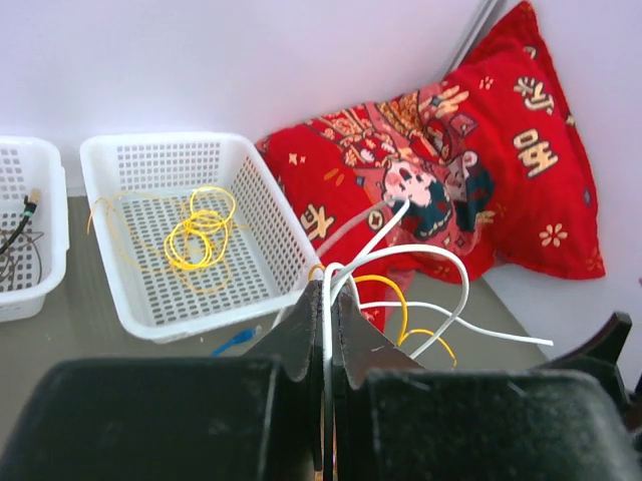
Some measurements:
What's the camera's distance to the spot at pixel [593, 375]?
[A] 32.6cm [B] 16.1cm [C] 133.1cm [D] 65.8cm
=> A
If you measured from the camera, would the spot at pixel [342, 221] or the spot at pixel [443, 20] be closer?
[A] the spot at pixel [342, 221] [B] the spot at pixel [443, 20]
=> A
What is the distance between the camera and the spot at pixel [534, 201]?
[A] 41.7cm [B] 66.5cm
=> B
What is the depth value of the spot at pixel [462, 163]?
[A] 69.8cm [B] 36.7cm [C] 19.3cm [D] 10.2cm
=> A
